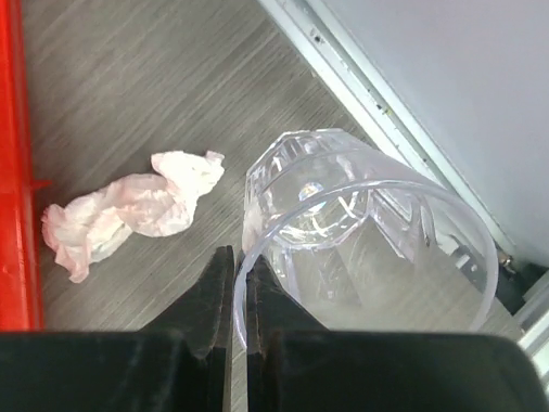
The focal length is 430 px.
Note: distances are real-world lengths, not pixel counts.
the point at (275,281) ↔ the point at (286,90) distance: 18.3 cm
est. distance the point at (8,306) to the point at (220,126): 15.2 cm
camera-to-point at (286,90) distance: 27.0 cm
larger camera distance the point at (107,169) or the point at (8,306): The point at (107,169)
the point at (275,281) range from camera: 11.3 cm
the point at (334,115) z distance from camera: 28.0 cm
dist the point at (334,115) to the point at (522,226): 18.5 cm
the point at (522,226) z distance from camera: 34.5 cm
